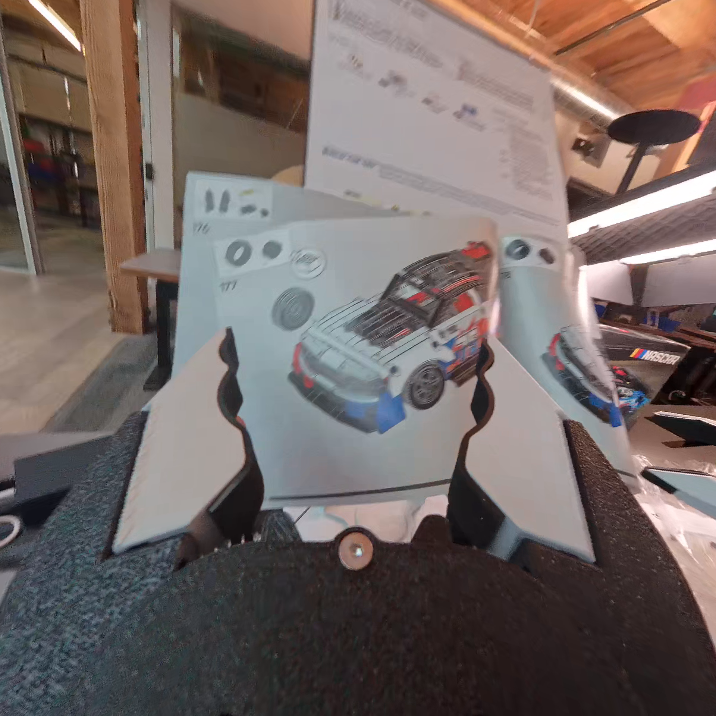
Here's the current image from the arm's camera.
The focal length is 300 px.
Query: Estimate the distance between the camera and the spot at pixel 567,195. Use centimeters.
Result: ~414.5 cm
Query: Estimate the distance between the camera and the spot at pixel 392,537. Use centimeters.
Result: ~34.1 cm
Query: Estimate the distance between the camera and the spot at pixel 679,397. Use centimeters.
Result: ~314.9 cm
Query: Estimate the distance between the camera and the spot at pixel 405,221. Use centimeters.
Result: ~22.2 cm
